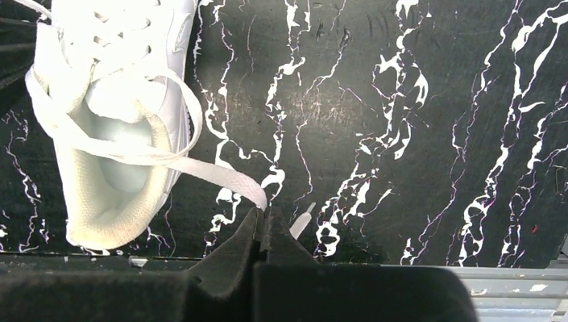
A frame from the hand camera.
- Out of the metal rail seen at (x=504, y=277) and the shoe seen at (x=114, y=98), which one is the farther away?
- the metal rail
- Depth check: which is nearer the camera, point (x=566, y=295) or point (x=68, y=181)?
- point (x=68, y=181)
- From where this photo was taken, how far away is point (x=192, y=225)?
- 13.4 in
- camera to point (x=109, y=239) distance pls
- 8.0 in
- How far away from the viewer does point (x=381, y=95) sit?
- 11.9 in
